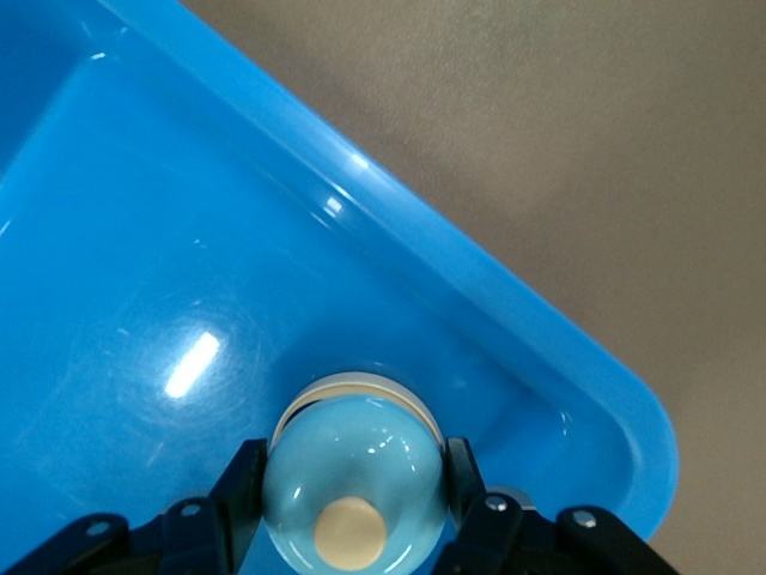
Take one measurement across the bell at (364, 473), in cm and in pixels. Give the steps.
Physical size ≈ 5.3 cm
Opposite edges: (265, 473), (447, 473)
Size in pixels = 447 - 265 = 182 px
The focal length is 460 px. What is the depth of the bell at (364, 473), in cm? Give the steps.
Distance from the camera = focal length · physical size / size in pixels = 460 · 5.3 / 182 = 13.4 cm
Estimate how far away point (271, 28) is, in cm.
15.8
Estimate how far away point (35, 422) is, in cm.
17.1
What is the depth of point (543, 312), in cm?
13.4
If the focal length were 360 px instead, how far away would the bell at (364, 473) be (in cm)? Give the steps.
Distance from the camera = focal length · physical size / size in pixels = 360 · 5.3 / 182 = 10.5 cm
